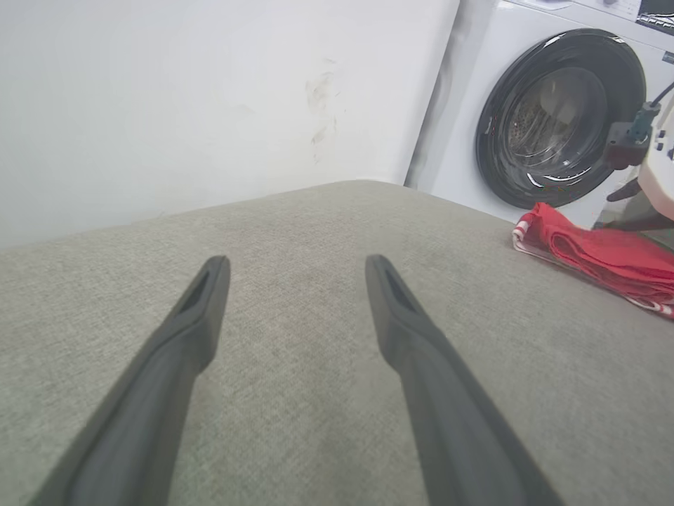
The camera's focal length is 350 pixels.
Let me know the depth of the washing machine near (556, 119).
39.3 inches

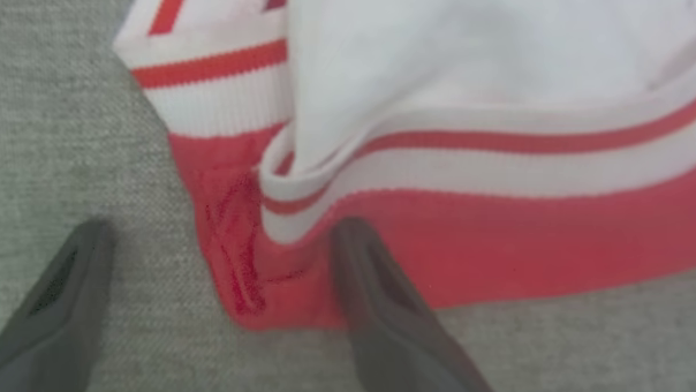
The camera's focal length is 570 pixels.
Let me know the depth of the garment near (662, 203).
4.6 inches

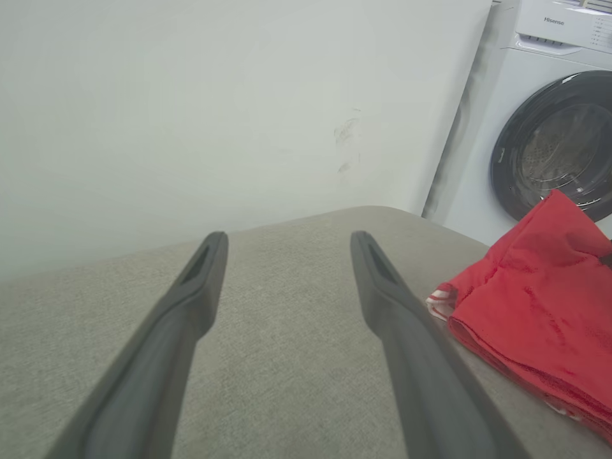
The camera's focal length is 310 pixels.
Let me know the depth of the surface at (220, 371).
8.9 inches

